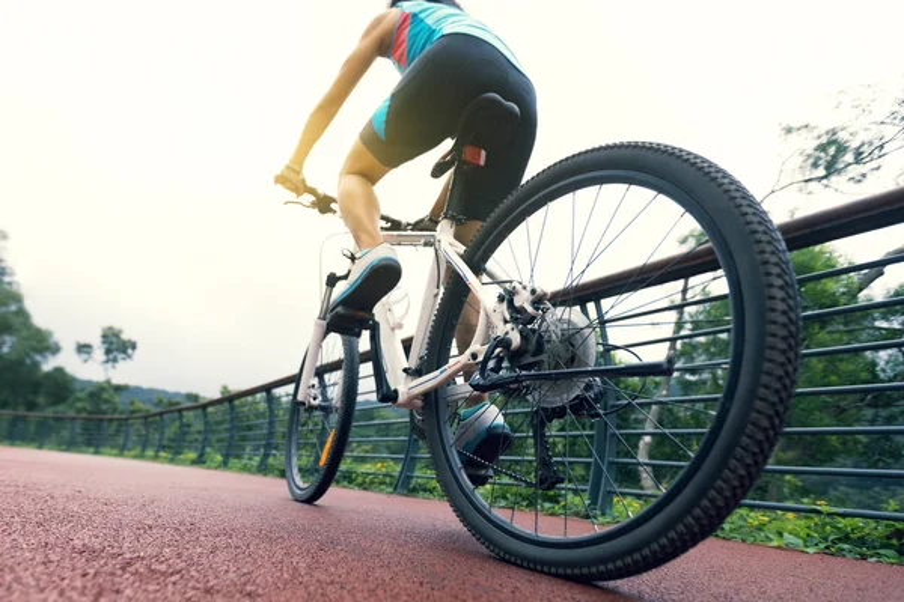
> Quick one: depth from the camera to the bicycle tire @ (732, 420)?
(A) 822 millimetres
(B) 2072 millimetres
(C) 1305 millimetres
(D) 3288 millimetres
(A) 822 millimetres
